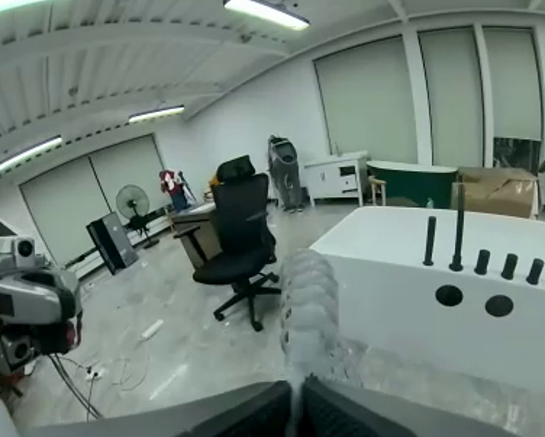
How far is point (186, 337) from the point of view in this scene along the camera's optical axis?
4.911 feet

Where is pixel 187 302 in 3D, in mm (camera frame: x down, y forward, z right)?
(790, 1996, -854)

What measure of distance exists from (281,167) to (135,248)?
3.813 meters

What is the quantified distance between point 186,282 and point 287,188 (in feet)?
8.048

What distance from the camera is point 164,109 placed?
4248 mm

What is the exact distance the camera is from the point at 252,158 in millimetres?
5096

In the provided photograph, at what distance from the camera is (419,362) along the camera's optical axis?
0.794 meters

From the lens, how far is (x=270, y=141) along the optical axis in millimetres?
4286

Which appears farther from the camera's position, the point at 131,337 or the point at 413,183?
the point at 413,183

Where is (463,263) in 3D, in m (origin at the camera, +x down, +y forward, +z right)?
(0.132, 0.644, 0.720)

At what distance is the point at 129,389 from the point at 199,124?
19.962 ft

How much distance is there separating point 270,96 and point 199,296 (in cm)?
393.9

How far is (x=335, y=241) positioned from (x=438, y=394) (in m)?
0.911

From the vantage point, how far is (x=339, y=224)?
4.370 feet

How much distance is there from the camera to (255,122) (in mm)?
4723

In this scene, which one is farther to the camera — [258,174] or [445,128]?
[445,128]

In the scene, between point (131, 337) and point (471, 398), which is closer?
point (471, 398)

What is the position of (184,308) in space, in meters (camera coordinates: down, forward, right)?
(0.814, 1.907, -0.854)

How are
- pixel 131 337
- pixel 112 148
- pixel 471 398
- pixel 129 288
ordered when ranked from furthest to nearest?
1. pixel 112 148
2. pixel 129 288
3. pixel 131 337
4. pixel 471 398

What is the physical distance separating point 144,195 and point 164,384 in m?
4.503

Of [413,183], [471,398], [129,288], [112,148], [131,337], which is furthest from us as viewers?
[112,148]

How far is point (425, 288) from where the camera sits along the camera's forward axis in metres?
0.712

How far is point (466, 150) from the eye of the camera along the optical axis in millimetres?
2557
